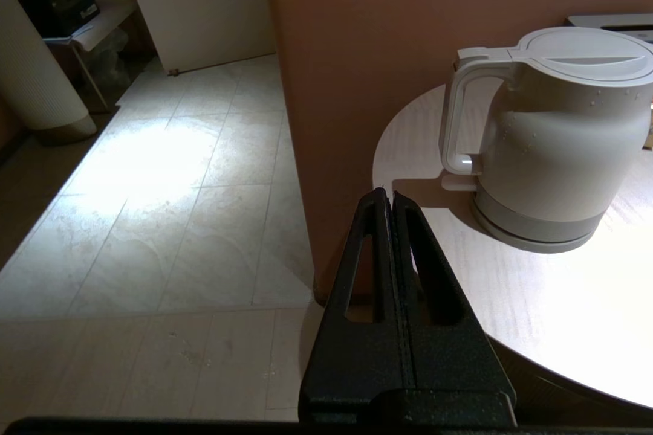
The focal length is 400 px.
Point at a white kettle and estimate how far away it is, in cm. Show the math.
Location: (560, 129)
Edge pixels: (454, 67), (629, 165)
Apparent size = sqrt((629 - 454)^2 + (165 - 67)^2) = 201 px
True size ≈ 18.2 cm
Distance = focal length * true size / apparent size = 400 * 18.2 / 201 = 36.2 cm
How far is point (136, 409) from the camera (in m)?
1.00
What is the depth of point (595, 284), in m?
0.39
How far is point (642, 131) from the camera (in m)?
0.34
